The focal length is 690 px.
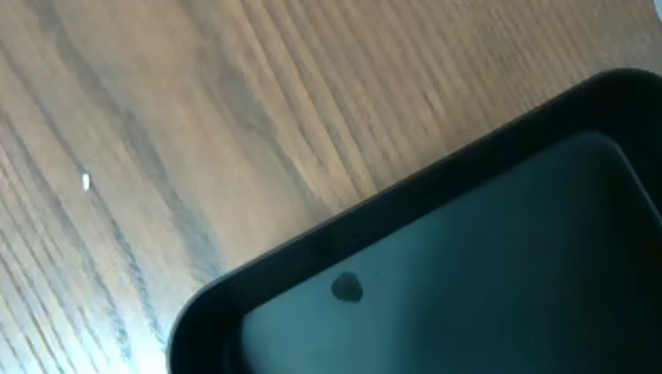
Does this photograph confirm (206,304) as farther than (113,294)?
No

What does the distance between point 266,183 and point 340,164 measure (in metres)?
0.029

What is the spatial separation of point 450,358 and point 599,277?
64 mm

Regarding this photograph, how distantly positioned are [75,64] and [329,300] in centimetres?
13.0

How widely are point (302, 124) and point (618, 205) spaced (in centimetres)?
12.3

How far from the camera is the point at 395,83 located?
0.268 metres

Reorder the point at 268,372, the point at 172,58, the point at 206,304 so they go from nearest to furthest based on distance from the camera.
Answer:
the point at 206,304 < the point at 268,372 < the point at 172,58

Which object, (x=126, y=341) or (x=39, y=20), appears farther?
(x=39, y=20)

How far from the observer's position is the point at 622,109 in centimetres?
24.3

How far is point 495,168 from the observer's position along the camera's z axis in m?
0.249

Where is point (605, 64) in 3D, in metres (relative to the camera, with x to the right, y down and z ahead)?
(0.108, -0.048, 0.268)

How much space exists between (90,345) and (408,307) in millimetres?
116

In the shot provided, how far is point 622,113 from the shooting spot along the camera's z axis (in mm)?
246

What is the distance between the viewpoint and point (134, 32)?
0.273 metres

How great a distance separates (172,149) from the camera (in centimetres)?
26.4

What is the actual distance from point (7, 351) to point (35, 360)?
10 mm

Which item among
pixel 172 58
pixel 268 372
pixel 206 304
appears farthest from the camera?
pixel 172 58

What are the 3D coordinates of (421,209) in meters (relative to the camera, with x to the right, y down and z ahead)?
(0.033, 0.008, 0.247)

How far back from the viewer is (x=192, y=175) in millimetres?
262

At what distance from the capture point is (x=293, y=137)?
264 millimetres

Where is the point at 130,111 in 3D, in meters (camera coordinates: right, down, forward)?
(-0.074, -0.027, 0.267)

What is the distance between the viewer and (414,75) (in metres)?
0.268
